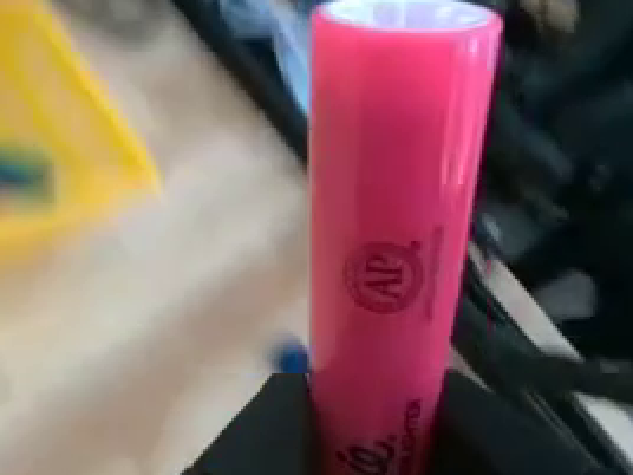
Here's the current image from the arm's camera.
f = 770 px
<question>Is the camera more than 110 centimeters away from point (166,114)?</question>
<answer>nope</answer>
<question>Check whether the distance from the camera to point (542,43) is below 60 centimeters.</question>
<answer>yep</answer>
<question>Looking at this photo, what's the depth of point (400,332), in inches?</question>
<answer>3.2</answer>
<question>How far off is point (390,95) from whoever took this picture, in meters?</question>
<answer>0.071</answer>
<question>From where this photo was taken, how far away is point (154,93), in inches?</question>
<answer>19.4</answer>
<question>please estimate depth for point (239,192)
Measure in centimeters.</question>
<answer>49.2</answer>
